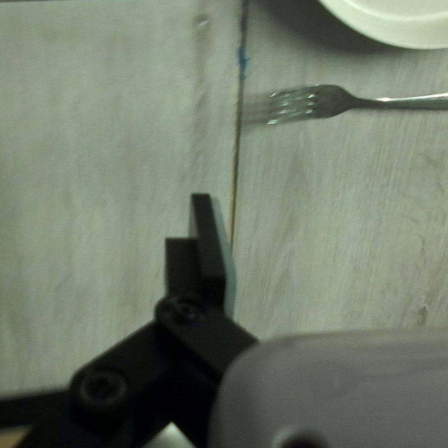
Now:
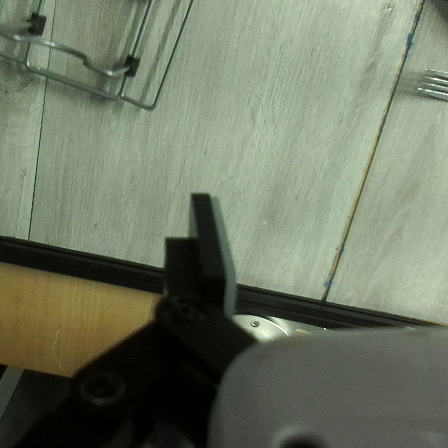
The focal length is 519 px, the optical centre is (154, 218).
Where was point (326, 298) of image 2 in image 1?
hidden
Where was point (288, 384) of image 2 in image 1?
on the gripper
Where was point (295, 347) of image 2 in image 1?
on the gripper
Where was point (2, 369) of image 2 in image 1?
out of view
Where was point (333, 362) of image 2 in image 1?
on the gripper
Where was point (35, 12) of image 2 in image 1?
out of view
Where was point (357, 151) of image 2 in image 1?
hidden
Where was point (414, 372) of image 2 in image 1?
on the gripper
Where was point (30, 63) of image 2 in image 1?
out of view
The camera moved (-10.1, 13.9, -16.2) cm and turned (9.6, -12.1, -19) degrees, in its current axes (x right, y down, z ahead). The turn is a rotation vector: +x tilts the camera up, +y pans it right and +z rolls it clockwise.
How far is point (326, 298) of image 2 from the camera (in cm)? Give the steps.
In image 1: hidden, so can't triangulate
Estimated depth ≈ 53.2 cm
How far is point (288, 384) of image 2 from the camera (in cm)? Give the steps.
In image 1: it moves with the camera, so can't triangulate
Estimated depth ≈ 7.3 cm
